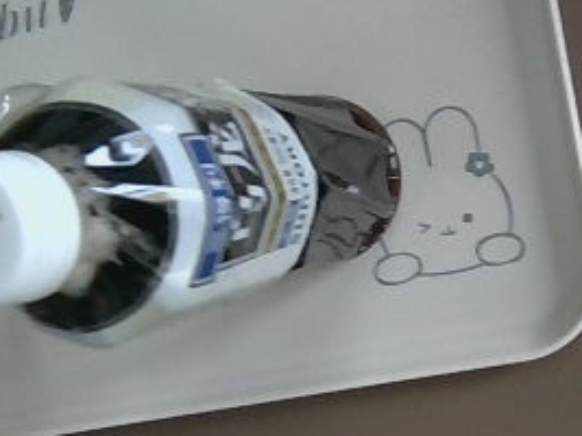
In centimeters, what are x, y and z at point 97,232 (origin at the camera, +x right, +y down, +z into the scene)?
(-4.2, 0.3, 23.0)

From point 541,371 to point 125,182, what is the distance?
20.6cm

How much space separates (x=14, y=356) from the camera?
0.46 m

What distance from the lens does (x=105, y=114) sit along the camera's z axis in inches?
9.44

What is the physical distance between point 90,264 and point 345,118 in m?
0.15

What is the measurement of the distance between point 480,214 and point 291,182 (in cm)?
11.9

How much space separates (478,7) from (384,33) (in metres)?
0.04

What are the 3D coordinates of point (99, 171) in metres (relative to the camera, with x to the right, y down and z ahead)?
(-0.042, -0.010, 0.233)

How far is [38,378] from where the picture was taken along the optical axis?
45.5 cm

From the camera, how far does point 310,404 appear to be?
41.3 centimetres

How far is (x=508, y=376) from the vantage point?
382mm

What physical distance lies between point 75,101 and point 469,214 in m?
0.18

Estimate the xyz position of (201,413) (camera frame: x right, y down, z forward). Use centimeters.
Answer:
(-3.7, 8.2, 43.1)

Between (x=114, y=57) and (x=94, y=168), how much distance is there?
206mm

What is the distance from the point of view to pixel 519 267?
374 mm

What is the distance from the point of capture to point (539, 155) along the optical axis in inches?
14.51

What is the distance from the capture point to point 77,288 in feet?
0.79

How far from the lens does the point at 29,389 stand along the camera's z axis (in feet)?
1.50
